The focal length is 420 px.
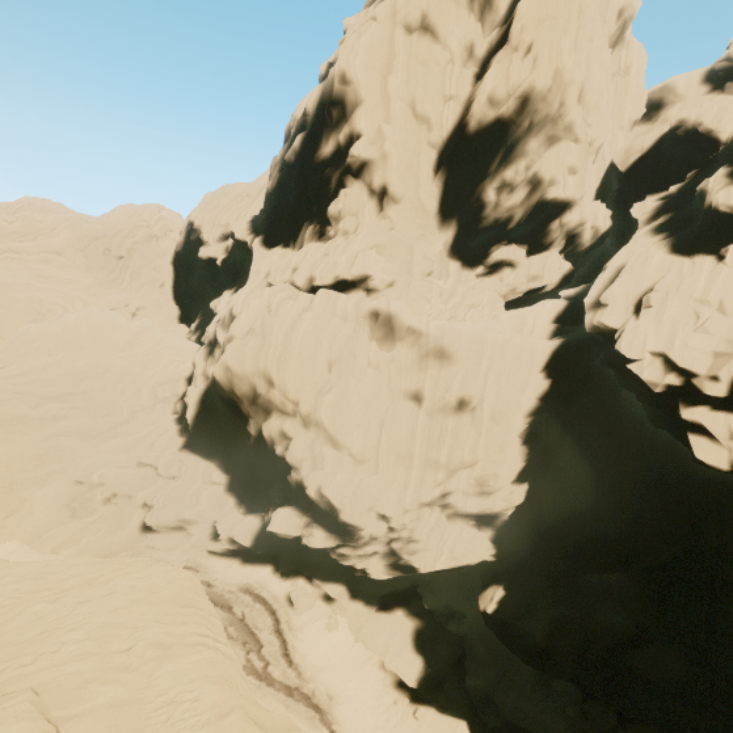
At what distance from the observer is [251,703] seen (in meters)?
11.7

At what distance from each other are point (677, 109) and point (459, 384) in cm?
3333

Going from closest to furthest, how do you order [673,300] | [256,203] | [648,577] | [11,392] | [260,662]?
1. [648,577]
2. [673,300]
3. [260,662]
4. [11,392]
5. [256,203]

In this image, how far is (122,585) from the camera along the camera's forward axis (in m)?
13.2

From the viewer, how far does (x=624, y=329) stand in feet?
62.2

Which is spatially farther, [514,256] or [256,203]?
[256,203]

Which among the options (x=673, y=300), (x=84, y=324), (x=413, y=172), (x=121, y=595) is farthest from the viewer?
(x=84, y=324)

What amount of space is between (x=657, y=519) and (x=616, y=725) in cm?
1000

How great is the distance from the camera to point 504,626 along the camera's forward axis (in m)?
18.9

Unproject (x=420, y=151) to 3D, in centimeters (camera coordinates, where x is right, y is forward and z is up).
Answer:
(335, 2611, 1314)

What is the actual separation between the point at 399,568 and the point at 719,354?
58.9ft

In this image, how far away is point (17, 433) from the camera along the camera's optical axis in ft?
89.3

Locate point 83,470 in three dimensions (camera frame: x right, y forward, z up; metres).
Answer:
(-18.24, 27.46, -6.74)

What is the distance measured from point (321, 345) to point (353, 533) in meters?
10.3

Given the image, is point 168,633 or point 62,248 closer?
point 168,633

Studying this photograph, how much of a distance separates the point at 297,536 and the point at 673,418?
773 inches

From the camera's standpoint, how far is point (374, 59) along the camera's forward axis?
2391 cm

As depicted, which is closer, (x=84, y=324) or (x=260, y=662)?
(x=260, y=662)

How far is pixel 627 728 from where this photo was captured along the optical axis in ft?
58.8

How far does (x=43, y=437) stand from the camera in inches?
1108

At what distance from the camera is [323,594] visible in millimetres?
25175

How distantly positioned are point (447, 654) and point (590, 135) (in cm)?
3436

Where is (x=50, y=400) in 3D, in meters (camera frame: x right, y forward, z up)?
(-21.98, 29.90, -2.44)
